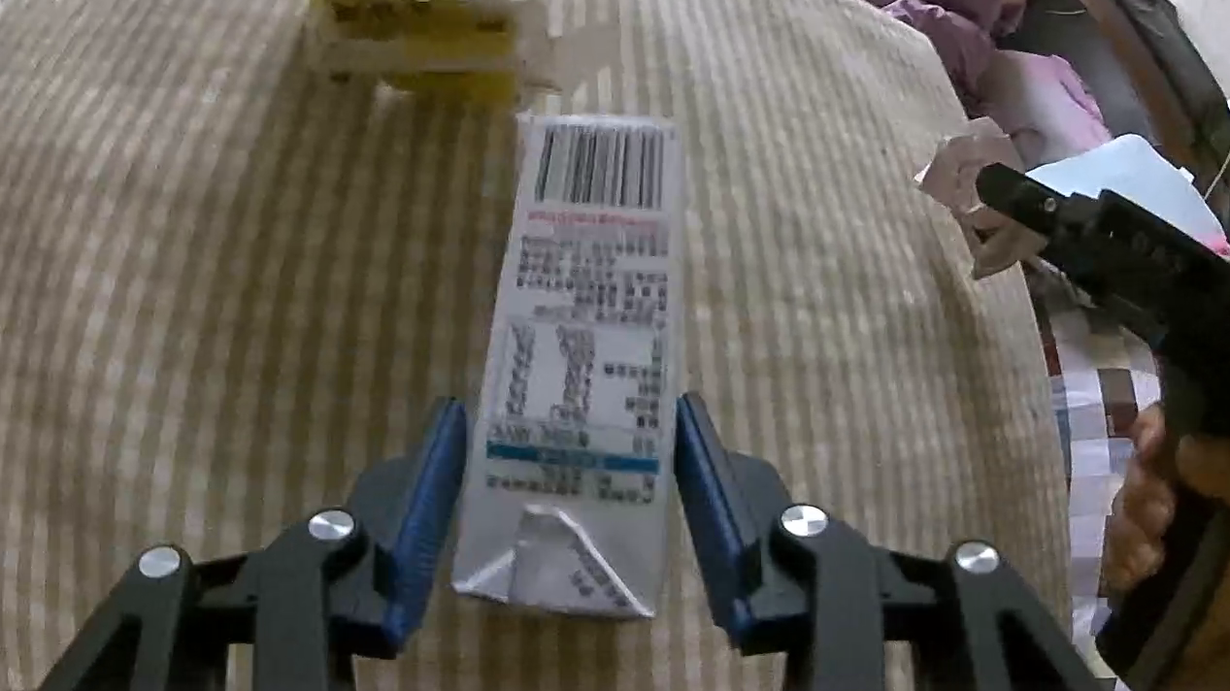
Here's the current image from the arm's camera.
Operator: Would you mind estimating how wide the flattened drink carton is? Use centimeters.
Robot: 3.9 centimetres
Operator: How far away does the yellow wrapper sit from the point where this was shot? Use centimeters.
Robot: 16.5 centimetres
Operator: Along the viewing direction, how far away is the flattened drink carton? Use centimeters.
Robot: 11.7 centimetres
